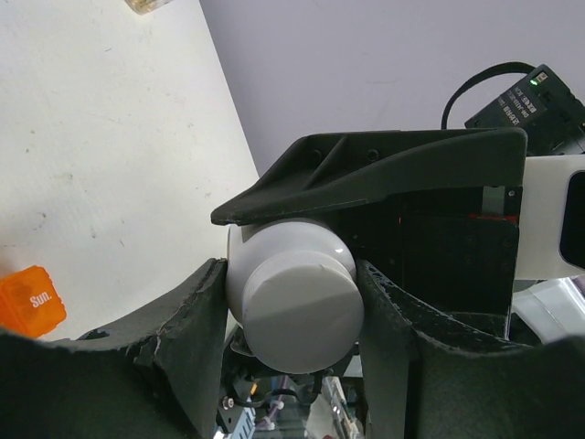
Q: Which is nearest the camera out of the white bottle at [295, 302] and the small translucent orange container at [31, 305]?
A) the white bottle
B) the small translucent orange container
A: A
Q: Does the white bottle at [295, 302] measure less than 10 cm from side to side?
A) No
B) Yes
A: B
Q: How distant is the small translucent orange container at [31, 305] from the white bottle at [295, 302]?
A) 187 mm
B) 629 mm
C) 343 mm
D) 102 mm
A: A
